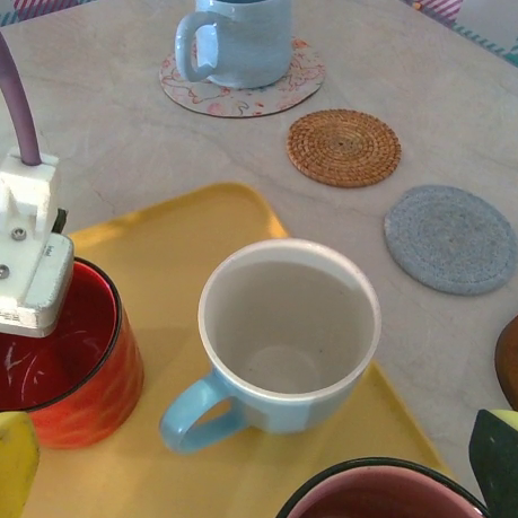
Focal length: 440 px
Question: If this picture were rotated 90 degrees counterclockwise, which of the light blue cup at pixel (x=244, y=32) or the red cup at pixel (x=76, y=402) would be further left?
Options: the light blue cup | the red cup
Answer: the light blue cup

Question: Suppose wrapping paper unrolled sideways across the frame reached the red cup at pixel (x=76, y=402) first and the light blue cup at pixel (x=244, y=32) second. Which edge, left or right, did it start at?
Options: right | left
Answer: left

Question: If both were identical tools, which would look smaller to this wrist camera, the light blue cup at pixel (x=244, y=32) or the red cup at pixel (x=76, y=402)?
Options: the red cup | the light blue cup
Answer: the light blue cup

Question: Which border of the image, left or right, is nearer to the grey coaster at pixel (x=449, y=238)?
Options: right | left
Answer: right

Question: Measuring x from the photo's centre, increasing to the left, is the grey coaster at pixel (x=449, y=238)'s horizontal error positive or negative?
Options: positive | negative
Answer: negative

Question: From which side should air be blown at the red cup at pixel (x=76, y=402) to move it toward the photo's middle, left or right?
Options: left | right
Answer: left

